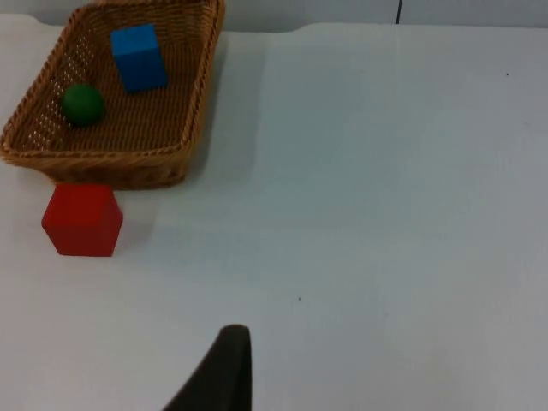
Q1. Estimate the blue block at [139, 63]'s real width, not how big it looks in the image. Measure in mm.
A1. 49

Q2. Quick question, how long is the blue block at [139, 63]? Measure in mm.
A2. 69

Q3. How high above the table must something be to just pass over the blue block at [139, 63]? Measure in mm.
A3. 70

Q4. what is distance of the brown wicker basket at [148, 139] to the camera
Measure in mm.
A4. 563

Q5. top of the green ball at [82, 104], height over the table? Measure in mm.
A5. 51

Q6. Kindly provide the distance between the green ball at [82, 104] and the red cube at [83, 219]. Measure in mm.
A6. 169

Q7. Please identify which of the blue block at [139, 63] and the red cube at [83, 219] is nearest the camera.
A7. red cube

